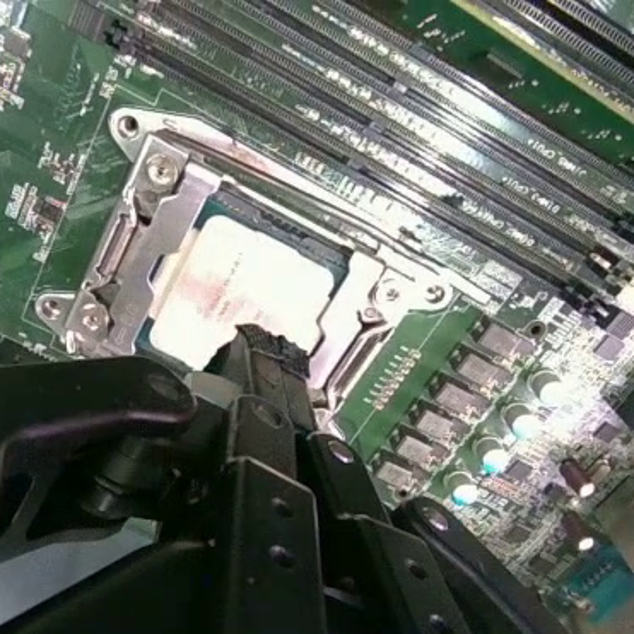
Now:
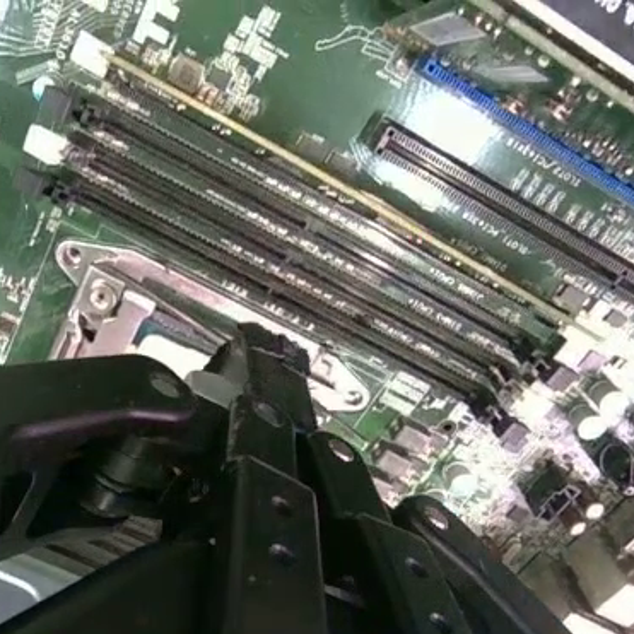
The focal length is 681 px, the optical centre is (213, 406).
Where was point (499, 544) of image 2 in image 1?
[585, 466]
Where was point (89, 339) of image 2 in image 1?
[145, 223]
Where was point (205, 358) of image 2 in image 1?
[275, 243]
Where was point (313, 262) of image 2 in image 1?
[398, 130]
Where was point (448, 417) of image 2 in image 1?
[537, 318]
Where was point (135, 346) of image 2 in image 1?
[197, 229]
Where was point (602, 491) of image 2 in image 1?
out of view
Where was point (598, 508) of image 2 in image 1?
out of view
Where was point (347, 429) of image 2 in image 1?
[425, 333]
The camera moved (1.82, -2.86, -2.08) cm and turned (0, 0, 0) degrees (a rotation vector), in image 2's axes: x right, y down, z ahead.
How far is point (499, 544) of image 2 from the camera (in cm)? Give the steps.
In image 1: (585, 466)
Lens distortion: small
Without the rotation = (585, 466) rotated by (0, 0, 0) degrees = (585, 466)
Disparity in x = 585 − 499 = 86 px
Pixels from centre = 585 − 213 = 372 px
Depth = (focal length × move right − pixels from centre × move ahead) / disparity = (681 × 1.82 − 372 × (-2.08)) / 86 = (1239.42 − (-773.76)) / 86 = 2013.18 / 86 = 23.4 cm
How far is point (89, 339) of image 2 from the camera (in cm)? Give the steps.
In image 1: (145, 223)
Lens distortion: small
Without the rotation = (145, 223) rotated by (0, 0, 0) degrees = (145, 223)
Disparity in y = 223 − 339 = -116 px
Pixels from centre = 223 − 406 = -183 px
Depth = (focal length × move down − pixels from centre × move ahead) / disparity = (681 × (-2.86) − (-183) × (-2.08)) / (-116) = (-1947.66 − 380.64) / (-116) = -2328.3 / (-116) = 20.1 cm
